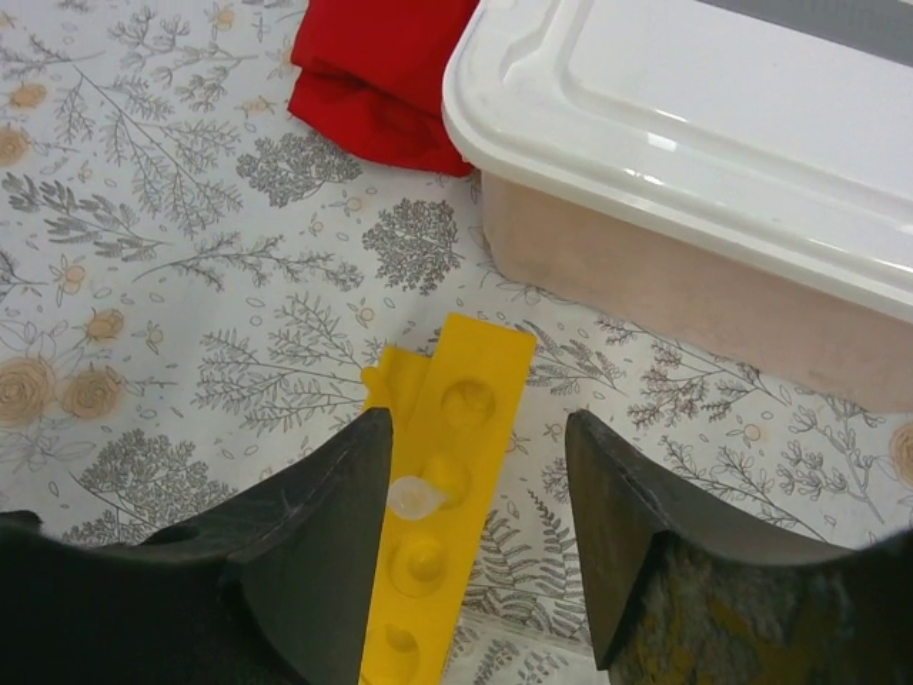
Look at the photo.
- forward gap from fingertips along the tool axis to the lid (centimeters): 11
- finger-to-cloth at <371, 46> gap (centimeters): 28
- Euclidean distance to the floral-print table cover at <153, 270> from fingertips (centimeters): 29
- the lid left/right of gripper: right
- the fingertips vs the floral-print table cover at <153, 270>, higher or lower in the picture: lower
